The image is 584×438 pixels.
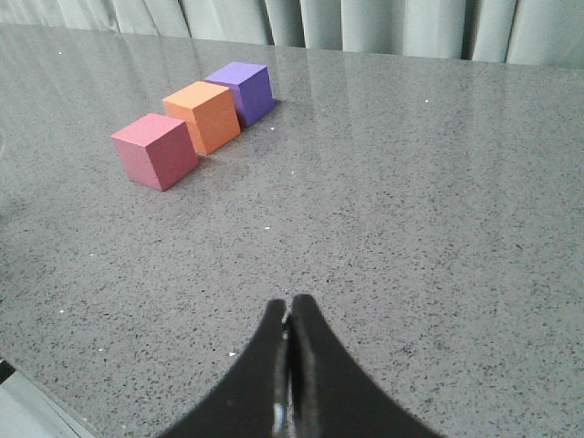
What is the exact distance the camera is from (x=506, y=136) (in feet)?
1.58

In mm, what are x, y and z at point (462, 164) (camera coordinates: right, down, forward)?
(174, -44, 454)

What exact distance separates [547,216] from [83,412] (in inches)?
15.09

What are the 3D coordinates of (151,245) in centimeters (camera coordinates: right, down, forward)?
(-13.2, 3.5, 42.9)

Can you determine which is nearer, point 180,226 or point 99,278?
point 99,278

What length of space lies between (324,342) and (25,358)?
1.107ft

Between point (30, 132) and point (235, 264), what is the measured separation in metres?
0.48

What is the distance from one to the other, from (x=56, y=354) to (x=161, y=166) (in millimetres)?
217

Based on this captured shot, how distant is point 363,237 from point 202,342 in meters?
0.16

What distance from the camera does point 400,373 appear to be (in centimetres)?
28.9

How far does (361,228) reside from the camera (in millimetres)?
402

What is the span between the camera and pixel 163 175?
19.40 inches

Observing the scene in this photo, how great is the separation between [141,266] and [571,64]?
1.943 ft

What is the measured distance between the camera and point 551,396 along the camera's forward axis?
26.3 centimetres

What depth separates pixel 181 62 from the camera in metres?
0.83

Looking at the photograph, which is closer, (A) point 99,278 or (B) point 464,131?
(A) point 99,278

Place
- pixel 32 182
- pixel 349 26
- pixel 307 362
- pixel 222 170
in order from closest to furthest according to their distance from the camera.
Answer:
1. pixel 307 362
2. pixel 222 170
3. pixel 32 182
4. pixel 349 26

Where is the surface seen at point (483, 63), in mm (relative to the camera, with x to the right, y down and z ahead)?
(270, -202, 630)

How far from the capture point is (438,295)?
1.091 ft

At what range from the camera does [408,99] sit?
1.916 ft

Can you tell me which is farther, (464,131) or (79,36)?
(79,36)

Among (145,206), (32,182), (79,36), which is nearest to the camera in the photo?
(145,206)

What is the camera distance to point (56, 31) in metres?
1.18
